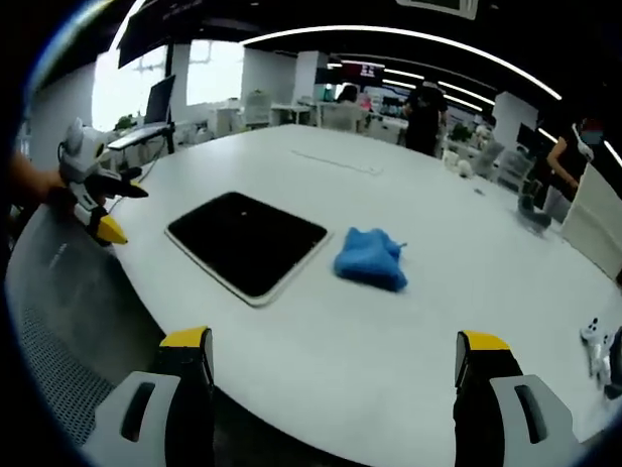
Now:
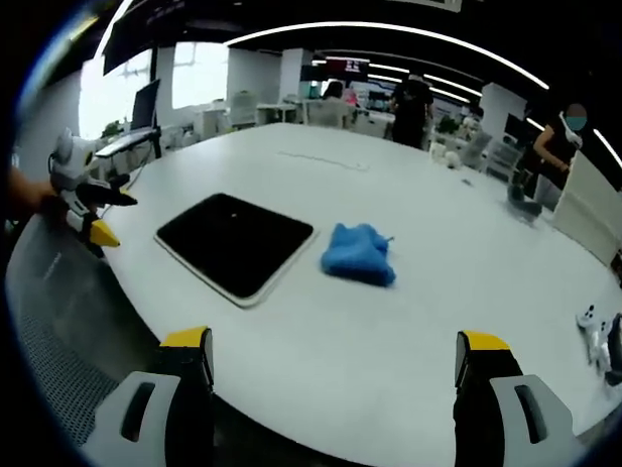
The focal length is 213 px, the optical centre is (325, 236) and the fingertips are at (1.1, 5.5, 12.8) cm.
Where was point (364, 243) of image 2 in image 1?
[377, 247]
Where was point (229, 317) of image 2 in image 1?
[239, 315]
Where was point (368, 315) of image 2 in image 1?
[378, 318]
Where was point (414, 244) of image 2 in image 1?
[426, 249]
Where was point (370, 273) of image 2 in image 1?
[381, 277]
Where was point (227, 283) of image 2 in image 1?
[238, 282]
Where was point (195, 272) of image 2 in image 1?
[205, 269]
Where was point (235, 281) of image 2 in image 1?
[246, 280]
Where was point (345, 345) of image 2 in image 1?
[353, 347]
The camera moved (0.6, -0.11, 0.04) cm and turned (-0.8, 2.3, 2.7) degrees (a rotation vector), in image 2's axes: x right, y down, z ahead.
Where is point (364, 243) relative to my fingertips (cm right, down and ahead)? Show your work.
Same point in image 1: (377, 247)
Lens distortion: small
Corrected for the turn = (377, 247) rotated by (0.8, -2.3, -2.7) degrees = (368, 242)
Parallax in x = 368 - 364 = 4 px, too small to triangulate
Estimated depth ≈ 25.6 cm
Right of the camera = (x - centre x) · depth / focal length = (364 - 325) · 25.6 / 213 = 4.7 cm
Down from the camera = (y - centre y) · depth / focal length = (243 - 236) · 25.6 / 213 = 0.8 cm
From the fingertips = (right, down, depth) - fingertips = (4.7, 0.8, 25.6) - (1.1, 5.5, 12.8) = (3.6, -4.7, 12.8) cm
Between the fingers? no
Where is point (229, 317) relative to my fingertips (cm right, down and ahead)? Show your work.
Same point in image 1: (239, 315)
Lens distortion: too large to triangulate
Estimated depth ≈ 18.9 cm
Right of the camera ≈ -9.8 cm
Down from the camera ≈ 8.2 cm
From the fingertips = (right, down, depth) - fingertips = (-9.8, 8.2, 18.9) - (1.1, 5.5, 12.8) = (-10.9, 2.7, 6.1) cm
Between the fingers? no
